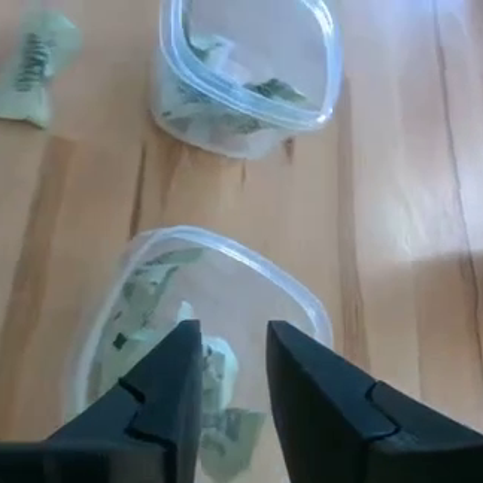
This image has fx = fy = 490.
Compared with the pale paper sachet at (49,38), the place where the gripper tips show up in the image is lower.
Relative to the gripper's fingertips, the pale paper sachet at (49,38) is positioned 0.079 m left, 0.075 m up and 0.146 m forward.
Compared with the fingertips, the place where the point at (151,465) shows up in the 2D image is lower.
